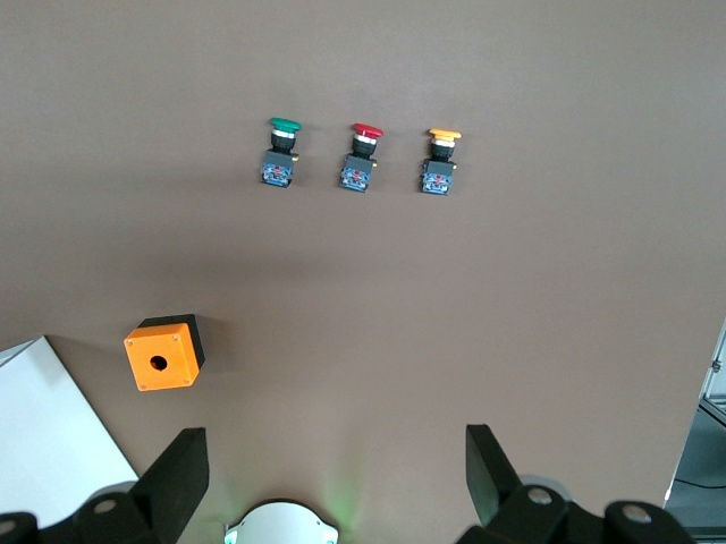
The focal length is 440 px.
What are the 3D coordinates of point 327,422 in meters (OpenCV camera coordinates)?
(-0.060, 0.230, 0.680)

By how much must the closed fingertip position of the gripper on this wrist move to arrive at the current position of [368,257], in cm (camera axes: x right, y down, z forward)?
(1.4, -8.2, 43.5)

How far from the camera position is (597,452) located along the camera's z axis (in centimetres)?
73.0

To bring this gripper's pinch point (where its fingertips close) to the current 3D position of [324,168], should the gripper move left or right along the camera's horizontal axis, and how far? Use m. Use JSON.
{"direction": "left", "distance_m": 0.041}

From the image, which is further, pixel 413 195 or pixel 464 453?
pixel 464 453

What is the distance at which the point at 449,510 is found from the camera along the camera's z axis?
2.469 feet

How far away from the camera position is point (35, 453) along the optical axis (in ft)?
1.722

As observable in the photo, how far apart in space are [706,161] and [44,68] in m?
0.834

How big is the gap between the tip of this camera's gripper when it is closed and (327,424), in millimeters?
549

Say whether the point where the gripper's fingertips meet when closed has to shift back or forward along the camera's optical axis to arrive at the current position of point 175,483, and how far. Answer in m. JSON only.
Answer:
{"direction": "back", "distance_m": 0.041}

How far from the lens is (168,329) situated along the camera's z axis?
1.870 feet

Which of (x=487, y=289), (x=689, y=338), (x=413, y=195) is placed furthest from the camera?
(x=689, y=338)

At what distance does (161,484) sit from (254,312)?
511mm

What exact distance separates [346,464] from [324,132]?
1.680 feet

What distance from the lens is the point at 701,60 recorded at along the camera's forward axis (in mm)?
539

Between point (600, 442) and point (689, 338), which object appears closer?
point (689, 338)

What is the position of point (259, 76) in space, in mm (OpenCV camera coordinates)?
(-127, -235, 519)

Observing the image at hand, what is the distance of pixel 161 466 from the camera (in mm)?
122

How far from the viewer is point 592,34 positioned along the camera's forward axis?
0.524 meters

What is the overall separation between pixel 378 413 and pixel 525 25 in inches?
22.17

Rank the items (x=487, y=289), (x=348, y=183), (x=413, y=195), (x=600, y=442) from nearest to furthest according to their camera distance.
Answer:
1. (x=348, y=183)
2. (x=413, y=195)
3. (x=487, y=289)
4. (x=600, y=442)

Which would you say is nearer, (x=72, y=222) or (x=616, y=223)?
(x=72, y=222)

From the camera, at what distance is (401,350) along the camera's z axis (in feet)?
2.124

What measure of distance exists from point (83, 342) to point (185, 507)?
23.41 inches

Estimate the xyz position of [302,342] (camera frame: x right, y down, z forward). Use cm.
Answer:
(-9.1, 10.0, 63.5)

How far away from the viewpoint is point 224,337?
24.61 inches
